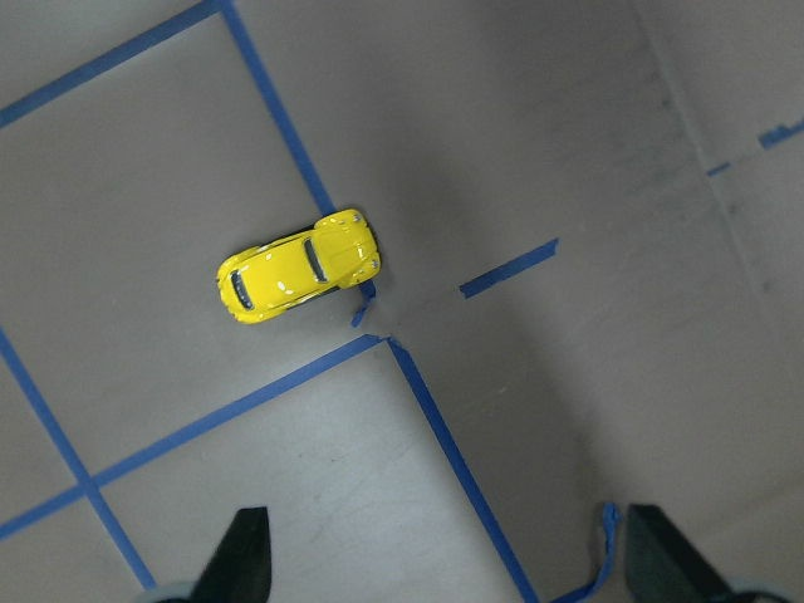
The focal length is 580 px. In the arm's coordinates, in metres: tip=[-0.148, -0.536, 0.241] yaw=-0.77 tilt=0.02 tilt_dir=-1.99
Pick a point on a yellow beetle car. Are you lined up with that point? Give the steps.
Yellow beetle car: at (274, 277)
Going straight down, the gripper lands at: (421, 344)
Offset right in the image ≈ -0.093 m
Offset up in the image ≈ 0.051 m
Image right, in the arm's axes = (cos(yaw), sin(yaw)) = (cos(-0.77), sin(-0.77)) = (0.718, -0.696)
Image up, in the arm's axes = (-sin(yaw), cos(yaw)) = (0.696, 0.718)
Move = offset right × image right + offset up × image up = -0.093 × (0.718, -0.696) + 0.051 × (0.696, 0.718) = (-0.031, 0.101) m
New position = tip + move = (-0.148, -0.536) + (-0.031, 0.101) = (-0.179, -0.435) m
Length of the move = √((-0.031)² + 0.101²) = 0.106 m
Lined up (within 0.02 m)? 0.106 ≥ 0.02, so no
